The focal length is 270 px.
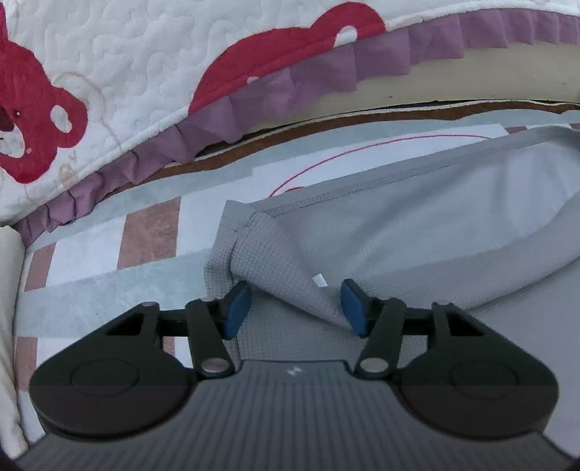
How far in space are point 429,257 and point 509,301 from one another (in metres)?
0.07

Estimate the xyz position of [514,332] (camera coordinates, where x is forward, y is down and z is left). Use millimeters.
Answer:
(120, 68, -140)

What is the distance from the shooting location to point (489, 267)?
0.14 metres

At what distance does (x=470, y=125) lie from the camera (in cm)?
25.4

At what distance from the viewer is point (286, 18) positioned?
17.5 centimetres

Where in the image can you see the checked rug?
(145,224)

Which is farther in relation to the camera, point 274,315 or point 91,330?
point 91,330

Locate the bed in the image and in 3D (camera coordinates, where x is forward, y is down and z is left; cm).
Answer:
[127, 72], at (18.0, -13.7, 15.0)

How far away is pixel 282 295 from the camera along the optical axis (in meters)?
0.14

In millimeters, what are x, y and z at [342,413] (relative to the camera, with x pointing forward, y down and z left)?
(46, 39, -10)

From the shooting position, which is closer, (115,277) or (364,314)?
(364,314)

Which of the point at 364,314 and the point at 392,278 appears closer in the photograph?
the point at 364,314

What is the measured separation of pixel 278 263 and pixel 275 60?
0.573ft

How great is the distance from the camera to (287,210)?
0.20 m

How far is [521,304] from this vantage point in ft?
0.42

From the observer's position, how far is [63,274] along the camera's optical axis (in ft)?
0.74

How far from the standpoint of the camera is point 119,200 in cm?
27.2

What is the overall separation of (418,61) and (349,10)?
0.295ft

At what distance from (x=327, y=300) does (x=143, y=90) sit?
0.23m
